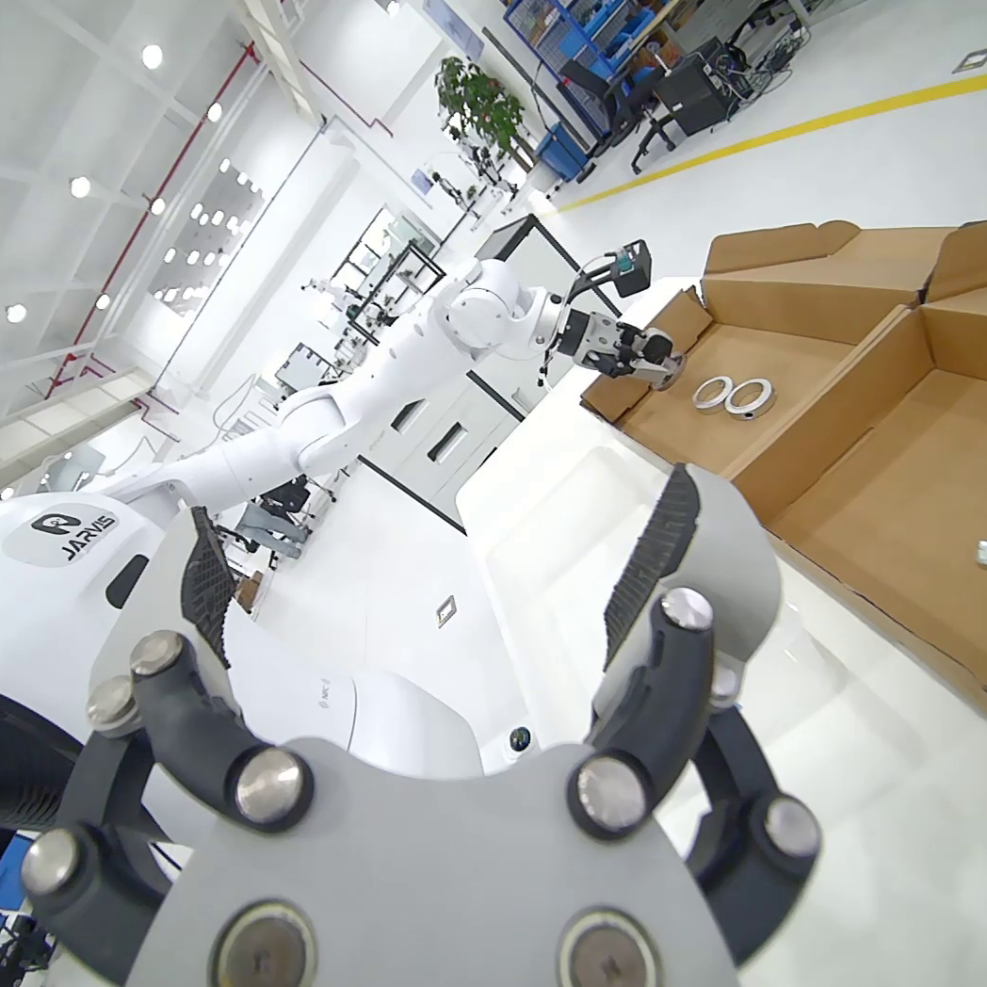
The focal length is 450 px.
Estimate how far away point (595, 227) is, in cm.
356.3
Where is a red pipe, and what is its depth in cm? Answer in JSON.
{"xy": [249, 50], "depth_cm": 476.0}
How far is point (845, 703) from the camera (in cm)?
28.4
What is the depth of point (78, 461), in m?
5.513
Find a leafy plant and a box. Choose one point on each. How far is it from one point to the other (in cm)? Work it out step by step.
Leafy plant: at (479, 108), depth: about 359.2 cm
Box: at (927, 440), depth: about 33.0 cm
Difference in the image plane: about 304.4 cm
Depth difference = 359.2 - 33.0 = 326.2 cm
Total distance = sqrt(difference in the image plane^2 + depth difference^2) = sqrt(304.4^2 + 326.2^2) = 446.2 cm
